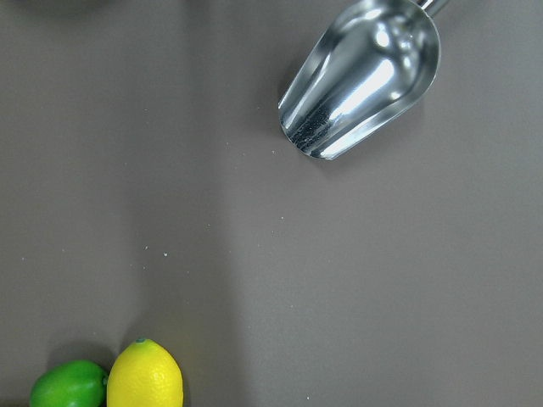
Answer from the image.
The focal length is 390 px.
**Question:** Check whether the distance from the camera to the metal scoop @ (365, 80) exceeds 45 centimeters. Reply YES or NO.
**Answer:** NO

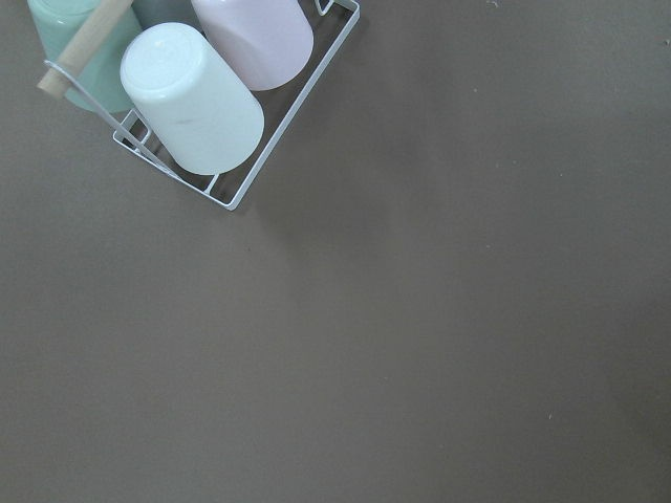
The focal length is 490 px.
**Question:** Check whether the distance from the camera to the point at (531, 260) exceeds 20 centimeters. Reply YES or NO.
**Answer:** YES

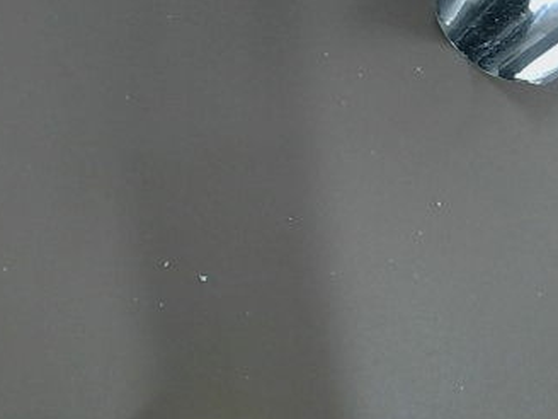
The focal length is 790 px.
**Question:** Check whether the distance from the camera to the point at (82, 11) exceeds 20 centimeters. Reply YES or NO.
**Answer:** YES

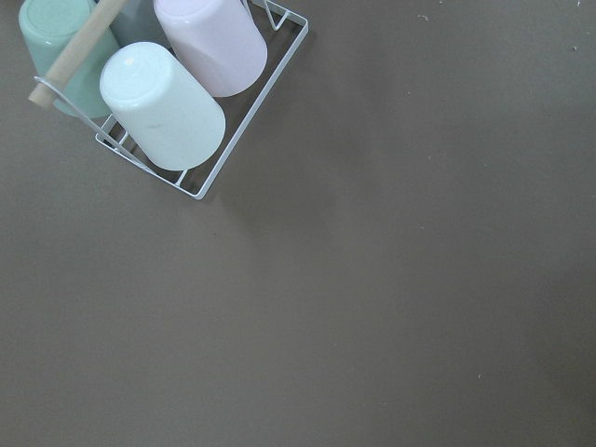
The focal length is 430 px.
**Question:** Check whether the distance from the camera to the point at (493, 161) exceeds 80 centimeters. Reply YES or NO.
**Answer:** NO

